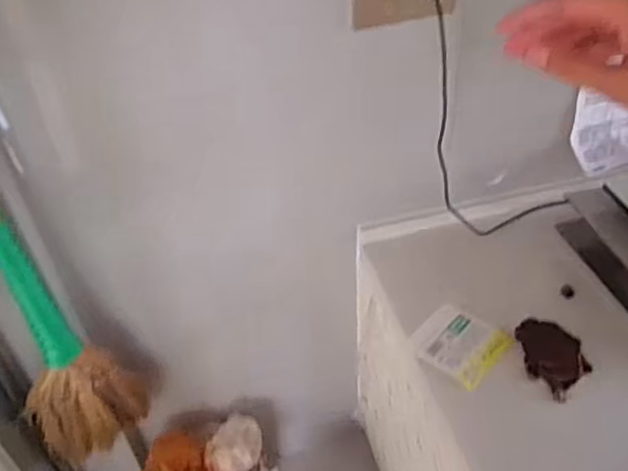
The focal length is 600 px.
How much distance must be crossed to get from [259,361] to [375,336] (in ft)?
1.603

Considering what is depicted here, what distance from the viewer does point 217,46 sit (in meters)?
1.456

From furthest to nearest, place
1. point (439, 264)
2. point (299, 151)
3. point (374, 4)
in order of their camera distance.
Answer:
point (299, 151)
point (439, 264)
point (374, 4)

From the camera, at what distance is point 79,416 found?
4.134 ft

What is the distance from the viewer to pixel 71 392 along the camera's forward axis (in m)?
1.229

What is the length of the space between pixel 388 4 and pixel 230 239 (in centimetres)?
86.1

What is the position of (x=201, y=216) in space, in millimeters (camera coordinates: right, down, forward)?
(-314, -52, 1661)

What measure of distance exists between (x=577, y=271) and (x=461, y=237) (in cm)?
22.6

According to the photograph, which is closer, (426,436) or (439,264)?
(426,436)

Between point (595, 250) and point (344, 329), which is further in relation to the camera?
point (344, 329)

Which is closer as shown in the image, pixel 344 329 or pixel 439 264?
pixel 439 264

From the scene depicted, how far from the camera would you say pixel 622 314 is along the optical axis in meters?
1.113

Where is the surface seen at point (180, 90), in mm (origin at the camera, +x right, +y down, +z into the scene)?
(-344, -374, 1524)

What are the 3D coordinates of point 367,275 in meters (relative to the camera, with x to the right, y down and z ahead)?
(0.112, 0.083, 1.272)

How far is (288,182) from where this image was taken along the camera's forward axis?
5.225 ft

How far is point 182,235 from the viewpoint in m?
1.679

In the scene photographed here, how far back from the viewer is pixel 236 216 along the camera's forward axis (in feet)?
5.443

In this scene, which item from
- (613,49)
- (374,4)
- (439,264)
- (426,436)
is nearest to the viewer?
(613,49)

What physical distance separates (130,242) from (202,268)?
0.704 ft

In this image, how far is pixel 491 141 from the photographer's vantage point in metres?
1.274

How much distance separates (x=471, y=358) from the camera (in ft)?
3.441

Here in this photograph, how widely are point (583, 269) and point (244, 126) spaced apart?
859 millimetres

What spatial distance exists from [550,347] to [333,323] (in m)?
0.736
